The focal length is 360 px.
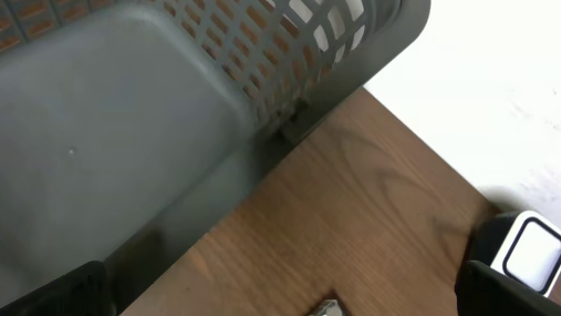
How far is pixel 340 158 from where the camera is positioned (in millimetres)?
495

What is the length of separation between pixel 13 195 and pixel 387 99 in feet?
1.56

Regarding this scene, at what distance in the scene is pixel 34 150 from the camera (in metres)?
0.33

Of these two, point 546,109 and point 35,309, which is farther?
point 546,109

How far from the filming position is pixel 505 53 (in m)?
0.40

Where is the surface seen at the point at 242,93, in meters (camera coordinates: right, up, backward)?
(-0.044, 0.074, -0.417)

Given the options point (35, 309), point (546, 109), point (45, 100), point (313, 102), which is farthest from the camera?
point (546, 109)

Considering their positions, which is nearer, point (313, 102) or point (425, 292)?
point (313, 102)

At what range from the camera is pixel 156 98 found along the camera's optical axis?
0.39 metres

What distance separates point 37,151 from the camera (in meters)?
0.33

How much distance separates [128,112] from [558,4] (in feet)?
1.43

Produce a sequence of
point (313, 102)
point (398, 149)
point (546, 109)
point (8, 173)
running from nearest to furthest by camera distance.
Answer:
point (313, 102) < point (8, 173) < point (546, 109) < point (398, 149)

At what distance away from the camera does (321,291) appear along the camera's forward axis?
42.5 cm

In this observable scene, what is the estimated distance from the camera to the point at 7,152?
32.3cm

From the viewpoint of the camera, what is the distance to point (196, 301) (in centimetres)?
37.7

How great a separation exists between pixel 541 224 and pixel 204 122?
441mm

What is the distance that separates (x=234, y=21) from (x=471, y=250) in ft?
1.45

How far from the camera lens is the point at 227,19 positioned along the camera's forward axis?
36.2 cm

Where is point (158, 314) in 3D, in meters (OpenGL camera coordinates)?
(-0.123, -0.157, -0.361)

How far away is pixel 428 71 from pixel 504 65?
8.8cm

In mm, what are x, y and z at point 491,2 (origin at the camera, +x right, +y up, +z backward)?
(220, 161, -369)

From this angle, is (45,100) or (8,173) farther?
(45,100)

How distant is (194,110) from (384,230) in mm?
290
